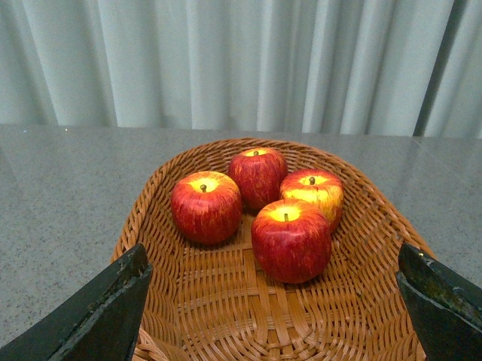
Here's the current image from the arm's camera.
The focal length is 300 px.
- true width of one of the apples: 6.7 centimetres
